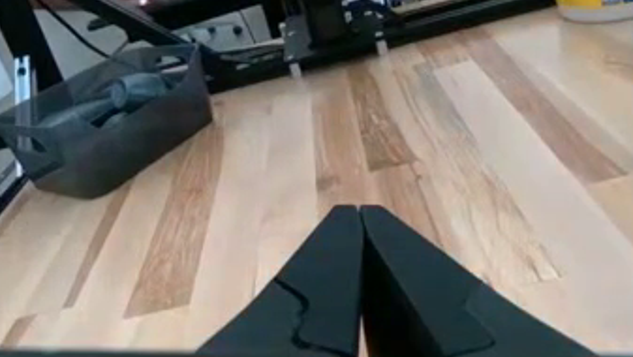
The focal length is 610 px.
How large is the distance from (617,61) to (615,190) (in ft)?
0.694

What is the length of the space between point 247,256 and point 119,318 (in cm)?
9.2

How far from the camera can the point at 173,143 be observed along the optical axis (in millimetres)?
635

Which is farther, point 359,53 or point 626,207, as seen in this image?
point 359,53

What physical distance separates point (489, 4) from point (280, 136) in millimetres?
333

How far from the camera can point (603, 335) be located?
0.951 feet

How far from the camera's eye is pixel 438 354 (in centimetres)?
6.2

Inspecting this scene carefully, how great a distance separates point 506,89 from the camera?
21.20 inches

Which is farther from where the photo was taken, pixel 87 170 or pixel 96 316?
pixel 87 170

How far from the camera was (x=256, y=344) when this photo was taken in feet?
0.203

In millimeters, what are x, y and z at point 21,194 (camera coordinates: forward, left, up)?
(632, 310, -16)

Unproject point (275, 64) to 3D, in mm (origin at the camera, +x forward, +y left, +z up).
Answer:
(750, 52, 142)

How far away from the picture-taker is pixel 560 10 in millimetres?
665

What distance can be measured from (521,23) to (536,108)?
9.20 inches

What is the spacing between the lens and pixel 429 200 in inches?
16.47

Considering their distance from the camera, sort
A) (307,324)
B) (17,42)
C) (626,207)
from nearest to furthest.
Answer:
(307,324), (626,207), (17,42)

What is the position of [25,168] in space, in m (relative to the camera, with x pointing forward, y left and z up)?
(0.624, 0.303, 0.011)

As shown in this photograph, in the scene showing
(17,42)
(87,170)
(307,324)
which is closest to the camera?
(307,324)

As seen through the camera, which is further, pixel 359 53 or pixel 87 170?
pixel 359 53

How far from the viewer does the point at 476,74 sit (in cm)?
58.9

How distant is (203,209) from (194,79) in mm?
192

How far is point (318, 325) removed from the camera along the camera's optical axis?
0.065 meters
